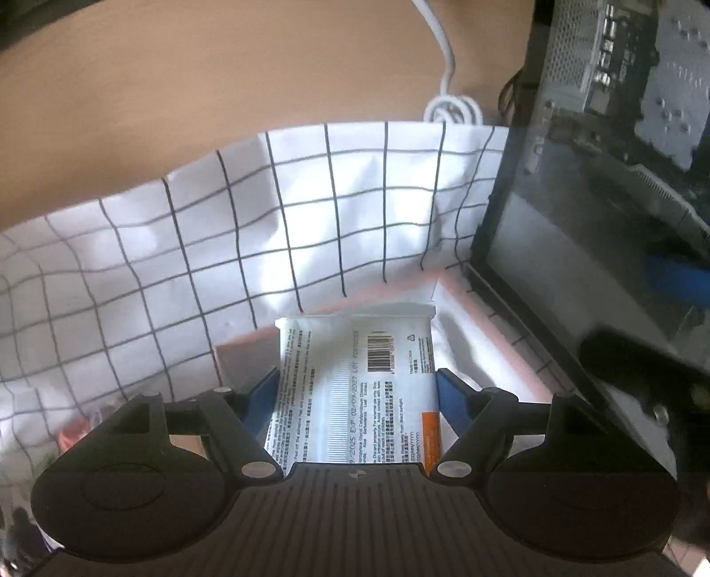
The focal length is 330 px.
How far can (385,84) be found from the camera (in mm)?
238

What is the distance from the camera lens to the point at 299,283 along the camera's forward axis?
30.3cm

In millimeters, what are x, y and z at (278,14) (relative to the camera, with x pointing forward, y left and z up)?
(164, 54, 193)

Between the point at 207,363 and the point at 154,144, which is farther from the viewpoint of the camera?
the point at 207,363

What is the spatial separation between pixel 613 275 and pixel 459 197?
16.2 cm

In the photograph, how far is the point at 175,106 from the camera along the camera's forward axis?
0.18 m

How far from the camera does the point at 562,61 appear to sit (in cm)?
16.2

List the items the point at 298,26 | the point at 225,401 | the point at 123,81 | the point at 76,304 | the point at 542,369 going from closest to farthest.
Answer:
1. the point at 225,401
2. the point at 123,81
3. the point at 298,26
4. the point at 76,304
5. the point at 542,369

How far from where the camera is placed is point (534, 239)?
0.855ft

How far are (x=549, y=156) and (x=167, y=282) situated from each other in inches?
12.98

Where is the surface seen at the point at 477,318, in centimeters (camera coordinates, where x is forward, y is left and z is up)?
(24.9, -9.5, -2.0)

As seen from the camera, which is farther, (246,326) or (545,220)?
(246,326)

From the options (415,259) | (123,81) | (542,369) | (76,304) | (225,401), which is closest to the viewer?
(225,401)

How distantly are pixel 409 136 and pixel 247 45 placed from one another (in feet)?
0.47

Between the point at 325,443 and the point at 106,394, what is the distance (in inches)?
8.57

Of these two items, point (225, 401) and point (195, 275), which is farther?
point (195, 275)

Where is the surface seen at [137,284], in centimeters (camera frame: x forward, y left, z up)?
(23.1, 18.0, 0.8)

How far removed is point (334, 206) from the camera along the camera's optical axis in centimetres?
27.8

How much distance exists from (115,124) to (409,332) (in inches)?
9.30

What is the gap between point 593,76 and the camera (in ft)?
0.49

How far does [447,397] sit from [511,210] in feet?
0.72

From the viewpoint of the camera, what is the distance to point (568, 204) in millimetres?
218

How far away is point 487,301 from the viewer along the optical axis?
33.2 centimetres
